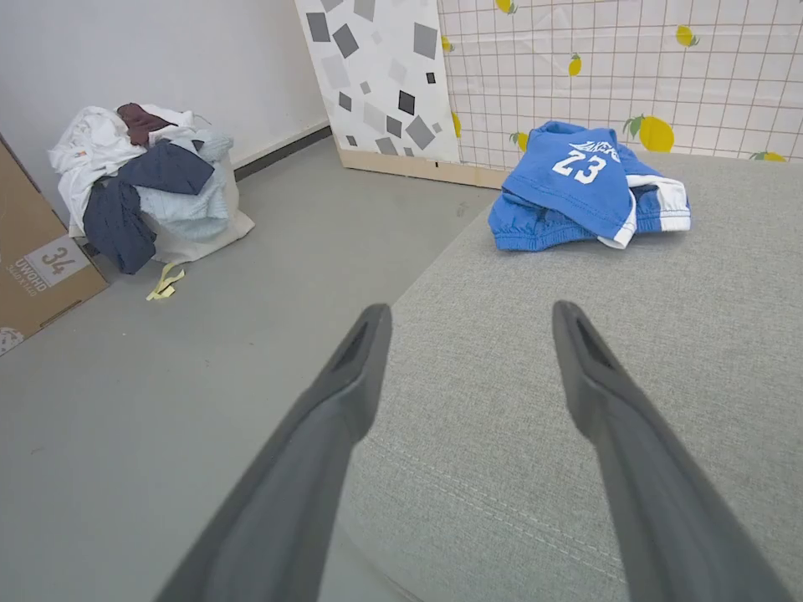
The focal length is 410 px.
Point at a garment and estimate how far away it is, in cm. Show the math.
Position in the image: (585, 193)
Edges: (502, 187), (678, 182)
Span in pixels = √((678 - 502)² + (187 - 182)²) = 176 px
Real span ≈ 16.1 cm
Depth = focal length · real span / span in pixels = 410 · 16.1 / 176 = 37.5 cm
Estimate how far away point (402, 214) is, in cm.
128.4
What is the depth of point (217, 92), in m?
1.51
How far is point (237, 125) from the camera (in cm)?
161.4
